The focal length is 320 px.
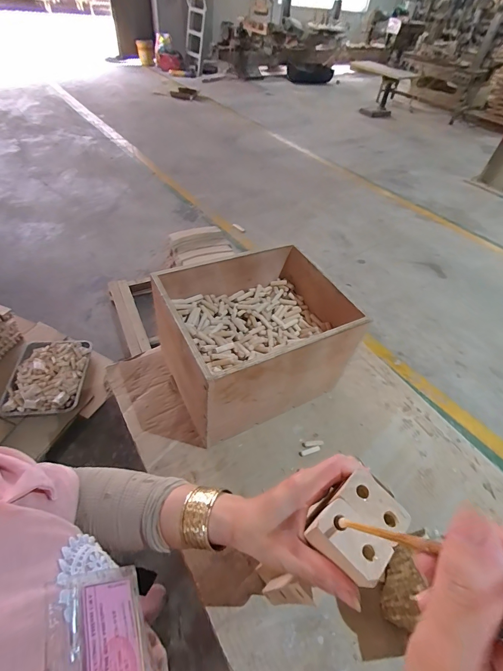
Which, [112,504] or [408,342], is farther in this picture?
[408,342]

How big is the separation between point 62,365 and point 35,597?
1541 mm

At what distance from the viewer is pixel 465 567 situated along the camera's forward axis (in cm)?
11.7

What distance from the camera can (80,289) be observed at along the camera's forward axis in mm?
2325

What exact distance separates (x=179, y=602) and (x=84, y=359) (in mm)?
1109

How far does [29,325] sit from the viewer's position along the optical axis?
6.098 feet

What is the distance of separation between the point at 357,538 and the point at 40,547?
230 millimetres

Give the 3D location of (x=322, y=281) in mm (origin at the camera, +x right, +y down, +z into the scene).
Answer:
(147, -111, 667)

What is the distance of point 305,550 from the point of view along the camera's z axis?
0.244 metres

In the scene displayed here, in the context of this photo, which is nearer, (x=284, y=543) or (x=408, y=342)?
(x=284, y=543)

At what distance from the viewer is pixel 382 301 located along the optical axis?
2180mm

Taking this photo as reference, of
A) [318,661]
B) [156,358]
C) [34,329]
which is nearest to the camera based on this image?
[318,661]

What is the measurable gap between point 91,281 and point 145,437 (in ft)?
6.689

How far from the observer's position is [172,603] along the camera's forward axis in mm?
1152

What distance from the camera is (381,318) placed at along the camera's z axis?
2.132 metres

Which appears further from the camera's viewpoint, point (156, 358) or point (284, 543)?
point (156, 358)

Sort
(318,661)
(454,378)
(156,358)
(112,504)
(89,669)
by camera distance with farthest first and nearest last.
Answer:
(454,378), (156,358), (318,661), (112,504), (89,669)

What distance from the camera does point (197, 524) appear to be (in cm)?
29.9

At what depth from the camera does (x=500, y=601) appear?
11.0cm

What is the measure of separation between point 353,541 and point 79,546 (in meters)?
0.217

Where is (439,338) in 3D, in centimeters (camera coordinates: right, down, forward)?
(122.2, 2.1, 211.0)

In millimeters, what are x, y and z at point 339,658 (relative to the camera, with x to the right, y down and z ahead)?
(124, 455, 457)

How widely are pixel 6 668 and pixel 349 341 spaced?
0.552 meters
